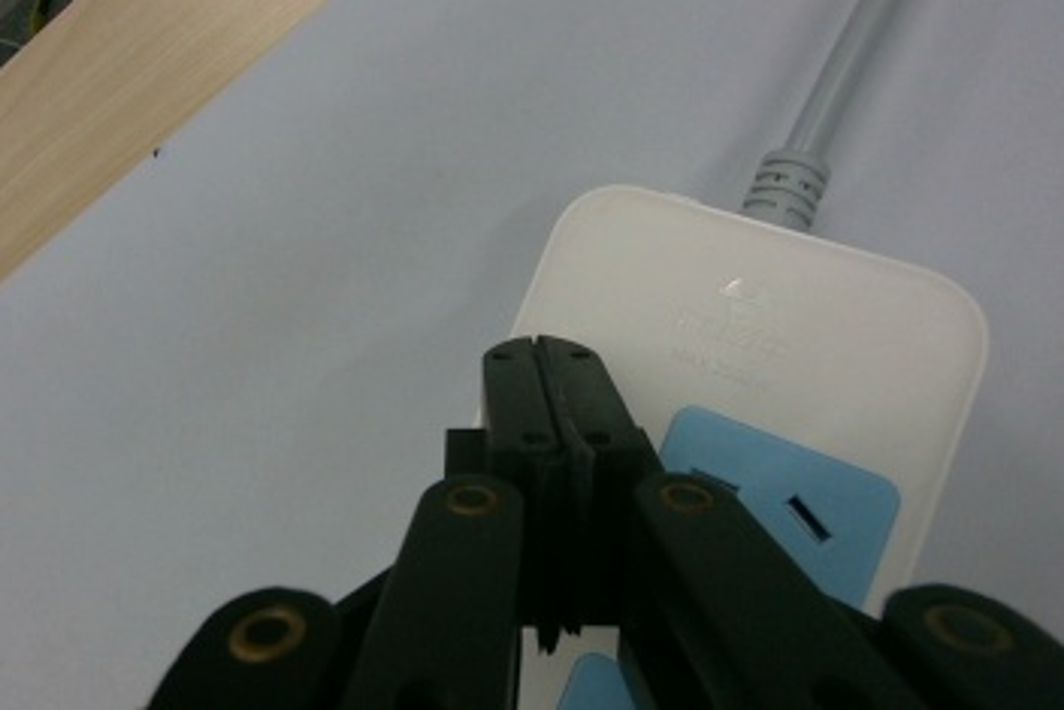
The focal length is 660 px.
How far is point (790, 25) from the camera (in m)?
0.15
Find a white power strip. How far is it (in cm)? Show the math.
Position in the image: (748, 321)
Edge pixels: (587, 193), (944, 473)
Size in pixels = √((944 - 587)² + (473 - 193)²) = 454 px
True size ≈ 7.2 cm
Depth = focal length · true size / size in pixels = 660 · 7.2 / 454 = 10.5 cm
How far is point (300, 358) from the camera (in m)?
0.16
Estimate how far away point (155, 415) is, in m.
0.17
